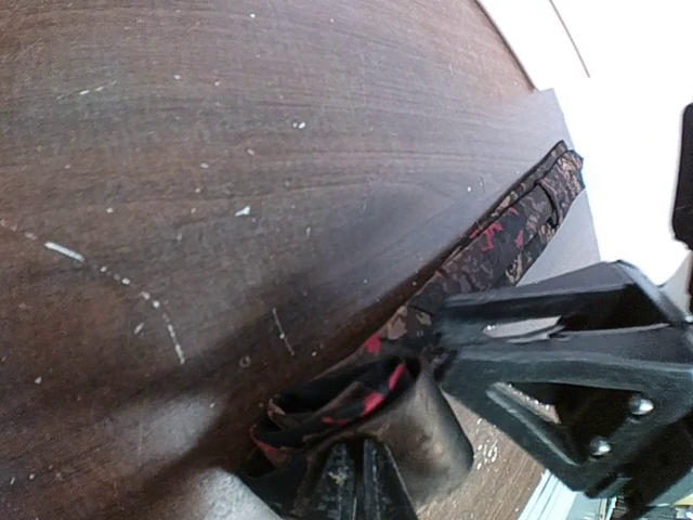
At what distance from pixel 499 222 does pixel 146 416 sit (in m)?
0.222

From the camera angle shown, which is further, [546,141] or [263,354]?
[546,141]

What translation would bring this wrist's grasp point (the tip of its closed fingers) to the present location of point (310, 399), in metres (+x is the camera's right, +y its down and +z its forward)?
(-0.016, -0.011, 0.017)

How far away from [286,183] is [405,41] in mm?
152

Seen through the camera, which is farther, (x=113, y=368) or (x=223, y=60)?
(x=223, y=60)

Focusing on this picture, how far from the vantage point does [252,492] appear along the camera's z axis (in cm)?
10.6

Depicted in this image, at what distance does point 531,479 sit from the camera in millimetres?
259

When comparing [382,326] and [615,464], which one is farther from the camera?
[382,326]

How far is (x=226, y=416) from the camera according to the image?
0.348 feet

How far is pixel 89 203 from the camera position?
0.085 metres

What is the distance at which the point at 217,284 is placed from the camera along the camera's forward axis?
111 mm

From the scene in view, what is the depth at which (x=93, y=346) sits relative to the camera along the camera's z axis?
0.082 meters

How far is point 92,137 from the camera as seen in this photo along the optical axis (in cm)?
8.6

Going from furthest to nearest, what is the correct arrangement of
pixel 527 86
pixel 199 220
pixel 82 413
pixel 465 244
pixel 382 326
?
pixel 527 86 > pixel 465 244 > pixel 382 326 > pixel 199 220 > pixel 82 413

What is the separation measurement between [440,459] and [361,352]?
0.183 ft

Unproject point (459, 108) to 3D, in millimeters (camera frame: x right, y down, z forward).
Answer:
(75, -118, 241)

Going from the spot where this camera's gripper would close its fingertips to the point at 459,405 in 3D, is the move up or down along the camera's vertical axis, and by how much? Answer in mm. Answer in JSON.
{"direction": "down", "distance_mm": 25}

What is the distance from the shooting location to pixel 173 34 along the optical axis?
0.105m

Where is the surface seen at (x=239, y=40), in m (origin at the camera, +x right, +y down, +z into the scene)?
(-0.048, -0.095, 0.125)

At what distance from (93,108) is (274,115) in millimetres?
70

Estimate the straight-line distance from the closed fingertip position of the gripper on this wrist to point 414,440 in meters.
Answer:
0.016

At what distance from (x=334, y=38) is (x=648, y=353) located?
0.191 m

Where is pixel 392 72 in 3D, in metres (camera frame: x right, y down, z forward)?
(0.021, -0.116, 0.191)

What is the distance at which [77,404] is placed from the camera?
76mm

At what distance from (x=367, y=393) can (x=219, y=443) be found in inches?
2.09

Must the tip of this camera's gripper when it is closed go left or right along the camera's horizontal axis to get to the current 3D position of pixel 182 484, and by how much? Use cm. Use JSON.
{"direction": "left", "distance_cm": 5.5}

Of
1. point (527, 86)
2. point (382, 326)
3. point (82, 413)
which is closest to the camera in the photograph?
point (82, 413)
